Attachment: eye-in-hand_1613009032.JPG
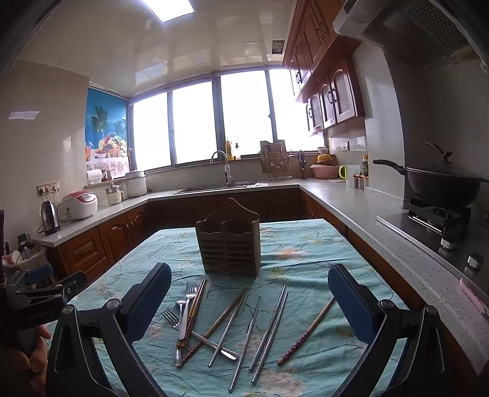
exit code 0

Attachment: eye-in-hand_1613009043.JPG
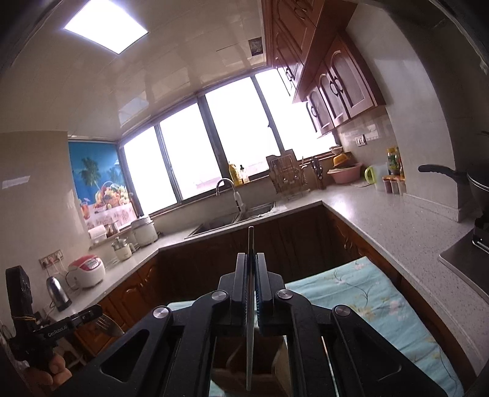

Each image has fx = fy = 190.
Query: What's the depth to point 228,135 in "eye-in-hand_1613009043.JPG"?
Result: 196.7 cm
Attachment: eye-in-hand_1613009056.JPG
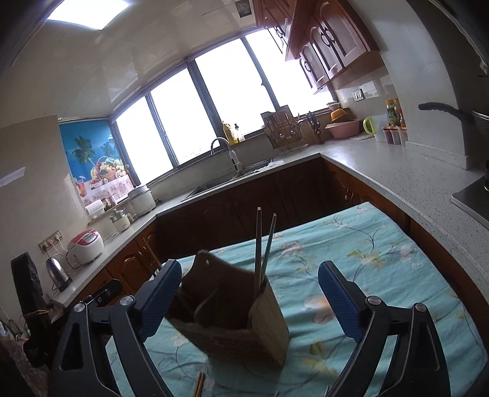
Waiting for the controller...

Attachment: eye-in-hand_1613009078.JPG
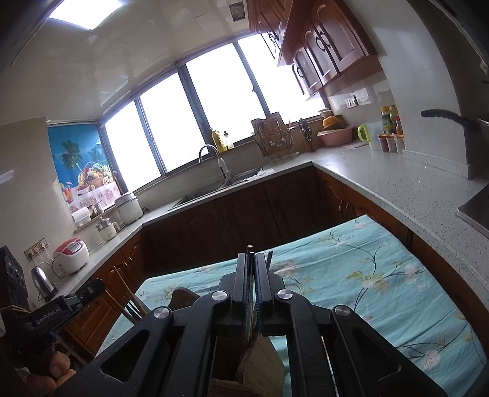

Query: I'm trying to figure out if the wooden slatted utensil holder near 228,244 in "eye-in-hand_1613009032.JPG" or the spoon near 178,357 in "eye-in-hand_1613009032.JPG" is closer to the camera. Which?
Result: the spoon
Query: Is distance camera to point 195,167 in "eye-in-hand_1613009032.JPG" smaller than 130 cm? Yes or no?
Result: no
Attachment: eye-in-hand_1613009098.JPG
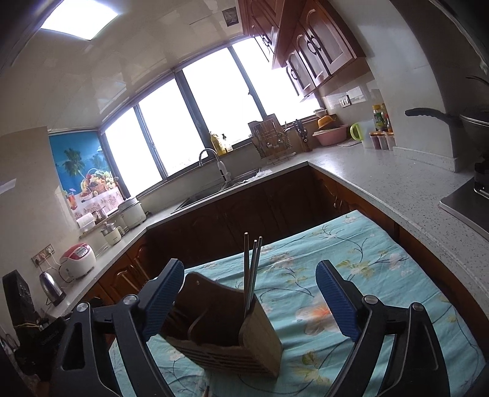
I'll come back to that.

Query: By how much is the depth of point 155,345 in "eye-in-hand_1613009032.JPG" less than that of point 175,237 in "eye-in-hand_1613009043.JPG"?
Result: 147.2 cm
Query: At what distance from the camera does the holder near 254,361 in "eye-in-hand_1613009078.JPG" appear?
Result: 12.7 cm
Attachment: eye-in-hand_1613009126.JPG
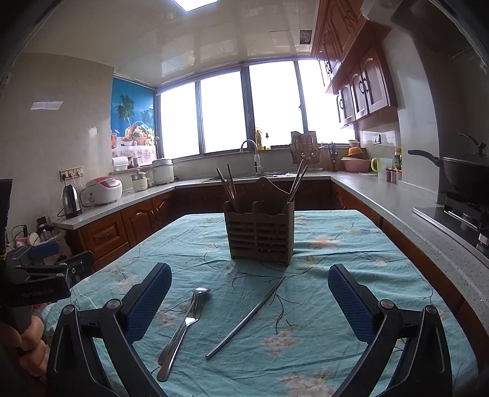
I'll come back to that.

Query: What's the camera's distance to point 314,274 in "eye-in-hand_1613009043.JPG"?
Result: 140.8 cm
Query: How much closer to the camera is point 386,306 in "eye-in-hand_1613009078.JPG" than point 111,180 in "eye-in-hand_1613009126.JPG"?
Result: 97.8 cm
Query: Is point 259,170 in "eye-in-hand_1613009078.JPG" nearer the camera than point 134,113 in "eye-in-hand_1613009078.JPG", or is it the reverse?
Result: point 259,170 in "eye-in-hand_1613009078.JPG"
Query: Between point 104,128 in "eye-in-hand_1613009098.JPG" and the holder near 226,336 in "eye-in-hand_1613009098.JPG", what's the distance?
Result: 277.0 cm
